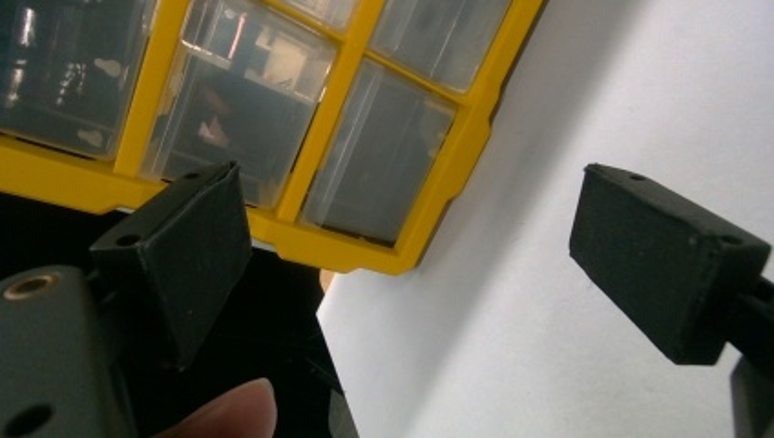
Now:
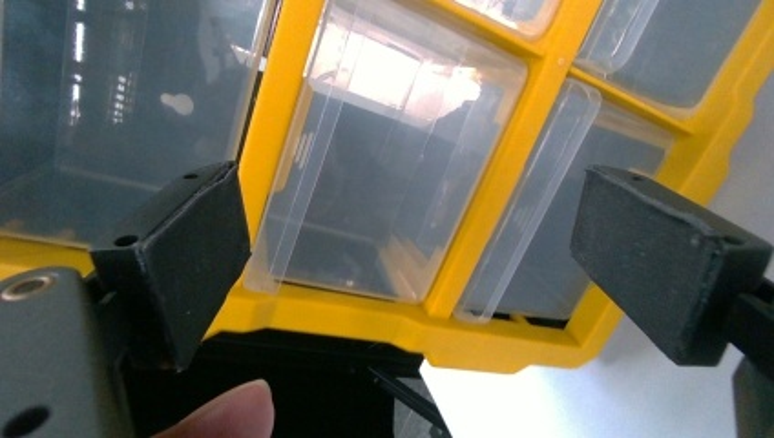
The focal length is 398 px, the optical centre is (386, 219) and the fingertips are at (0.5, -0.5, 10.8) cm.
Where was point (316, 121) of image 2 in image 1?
[187, 66]
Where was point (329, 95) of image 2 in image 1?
[196, 51]
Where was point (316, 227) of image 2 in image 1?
[184, 155]
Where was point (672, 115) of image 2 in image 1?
[448, 91]
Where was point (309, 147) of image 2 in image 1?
[181, 82]
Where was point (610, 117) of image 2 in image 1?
[403, 88]
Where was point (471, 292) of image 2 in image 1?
[309, 203]
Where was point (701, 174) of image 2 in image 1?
[468, 133]
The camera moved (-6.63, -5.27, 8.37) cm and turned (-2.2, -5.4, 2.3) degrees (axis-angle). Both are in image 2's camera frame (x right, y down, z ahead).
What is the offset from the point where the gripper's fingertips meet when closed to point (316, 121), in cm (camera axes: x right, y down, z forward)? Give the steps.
Match in image 1: (187, 66)
Lens distortion: small
With the camera's turn undone = (187, 66) rotated by (2.2, 5.4, -2.3) degrees = (223, 62)
Disparity in x = 223 - 316 = -93 px
Pixels from centre = 223 - 386 = -163 px
Depth = (focal length * move right - pixels from centre * move ahead) / disparity = (398 * (-6.63) - (-163) * 8.37) / (-93) = (-2638.74 - (-1364.31)) / (-93) = -1274.43 / (-93) = 13.7 cm
Right of the camera = (x - centre x) * depth / focal length = (316 - 386) * 13.7 / 398 = -2.4 cm
Down from the camera = (y - centre y) * depth / focal length = (121 - 219) * 13.7 / 398 = -3.4 cm
Offset = (right, down, depth) - fingertips = (-2.4, -3.4, 13.7) - (0.5, -0.5, 10.8) = (-2.9, -2.9, 2.9) cm
Is that point where the fingertips would close? no
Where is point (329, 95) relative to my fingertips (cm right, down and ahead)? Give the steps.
Match in image 1: (196, 51)
Lens distortion: small
With the camera's turn undone = (196, 51) rotated by (2.2, 5.4, -2.3) degrees = (231, 47)
Disparity in x = 231 - 329 = -98 px
Pixels from centre = 231 - 386 = -155 px
Depth = (focal length * move right - pixels from centre * move ahead) / disparity = (398 * (-6.63) - (-155) * 8.37) / (-98) = (-2638.74 - (-1297.35)) / (-98) = -1341.39 / (-98) = 13.7 cm
Right of the camera = (x - centre x) * depth / focal length = (329 - 386) * 13.7 / 398 = -2.0 cm
Down from the camera = (y - centre y) * depth / focal length = (95 - 219) * 13.7 / 398 = -4.3 cm
Offset = (right, down, depth) - fingertips = (-2.0, -4.3, 13.7) - (0.5, -0.5, 10.8) = (-2.5, -3.8, 2.9) cm
Is that point where the fingertips would close? no
